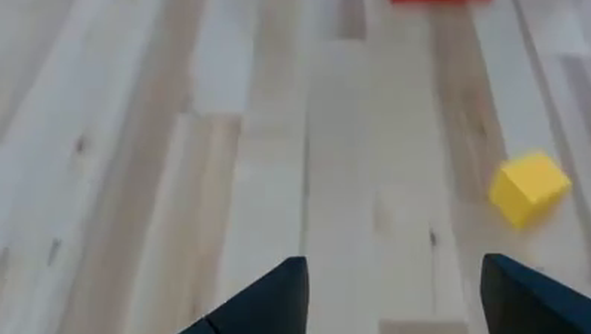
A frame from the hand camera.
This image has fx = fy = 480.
Can you tell how far the spot at pixel 445,301 is from the camera? No need to be exact.
Answer: 25 centimetres
Depth of the spot at pixel 87,5 from the viewer? No need to be exact.
Answer: 43 centimetres
Which one is more in the foreground, the spot at pixel 280,146 or the spot at pixel 289,318?
Answer: the spot at pixel 289,318
How far from the camera would you say the spot at pixel 524,120 is? No need to be exact.
Answer: 32 centimetres
How far apart, point to point, are the spot at pixel 280,146 and the spot at pixel 478,46? No need to be exact.
Answer: 18 centimetres
